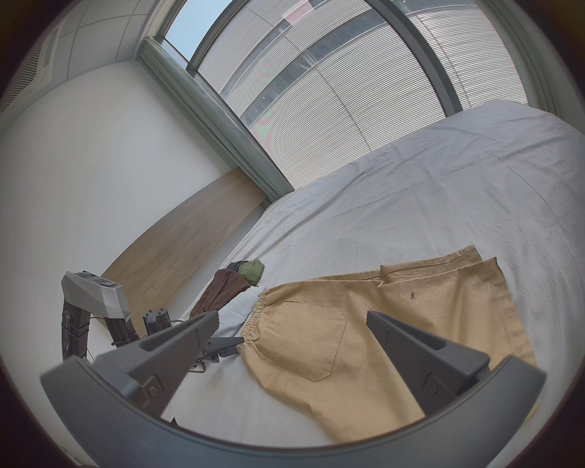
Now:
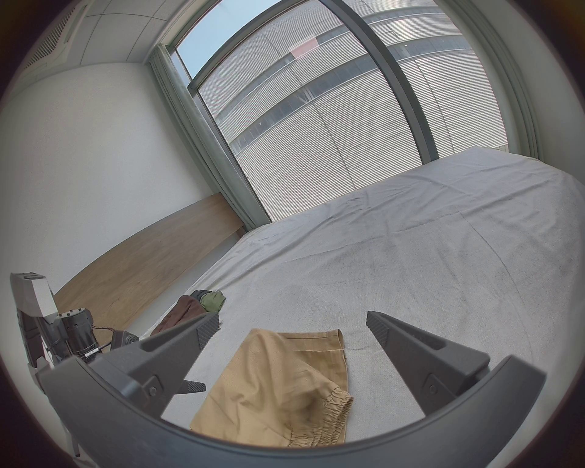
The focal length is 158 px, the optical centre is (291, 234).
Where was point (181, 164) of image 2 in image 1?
[194, 145]
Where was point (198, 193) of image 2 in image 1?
[216, 170]
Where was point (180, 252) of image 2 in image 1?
[208, 230]
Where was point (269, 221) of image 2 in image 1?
[292, 190]
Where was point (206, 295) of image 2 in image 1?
[243, 265]
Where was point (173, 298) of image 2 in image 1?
[209, 274]
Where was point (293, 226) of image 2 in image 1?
[322, 189]
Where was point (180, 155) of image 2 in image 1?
[191, 137]
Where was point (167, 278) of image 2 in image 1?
[198, 257]
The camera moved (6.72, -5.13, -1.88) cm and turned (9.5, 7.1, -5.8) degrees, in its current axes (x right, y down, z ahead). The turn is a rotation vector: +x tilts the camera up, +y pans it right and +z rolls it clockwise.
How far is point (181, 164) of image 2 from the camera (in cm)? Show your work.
Match in image 1: (194, 145)
Lens distortion: too large to triangulate
Depth ≈ 117.2 cm
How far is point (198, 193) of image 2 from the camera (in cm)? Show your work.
Match in image 1: (216, 170)
Lens distortion: too large to triangulate
Depth ≈ 126.9 cm
